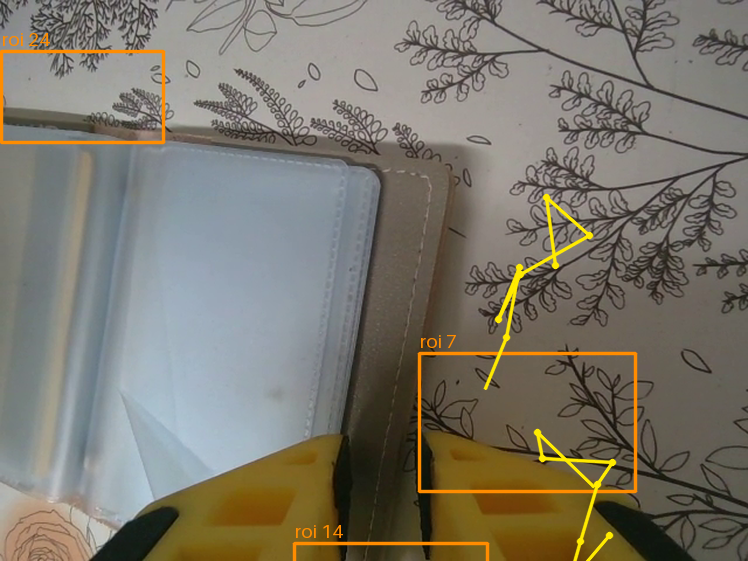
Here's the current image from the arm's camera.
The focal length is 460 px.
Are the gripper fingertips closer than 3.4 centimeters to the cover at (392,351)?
yep
